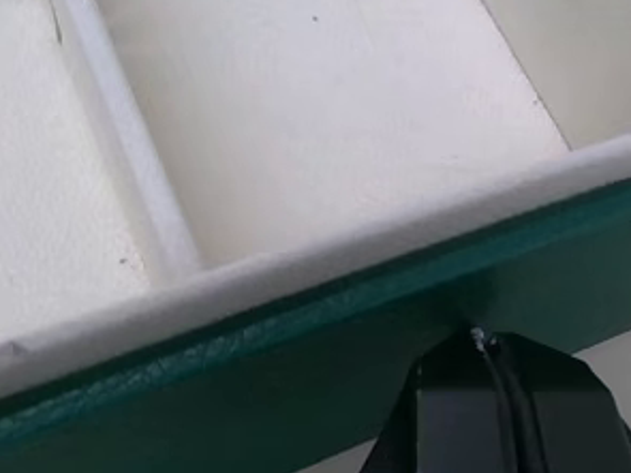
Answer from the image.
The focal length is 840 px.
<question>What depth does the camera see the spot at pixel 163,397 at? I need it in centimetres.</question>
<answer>About 7.8 centimetres.</answer>
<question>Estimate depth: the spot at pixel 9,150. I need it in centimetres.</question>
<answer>About 15.0 centimetres.</answer>
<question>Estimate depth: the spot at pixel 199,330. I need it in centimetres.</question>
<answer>About 7.6 centimetres.</answer>
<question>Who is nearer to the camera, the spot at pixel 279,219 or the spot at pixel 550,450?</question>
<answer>The spot at pixel 550,450.</answer>
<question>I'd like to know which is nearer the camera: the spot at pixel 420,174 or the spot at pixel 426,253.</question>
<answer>The spot at pixel 426,253.</answer>
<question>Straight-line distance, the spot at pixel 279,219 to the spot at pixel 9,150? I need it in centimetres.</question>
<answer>About 4.7 centimetres.</answer>
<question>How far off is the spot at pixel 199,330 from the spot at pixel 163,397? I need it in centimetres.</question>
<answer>About 0.7 centimetres.</answer>
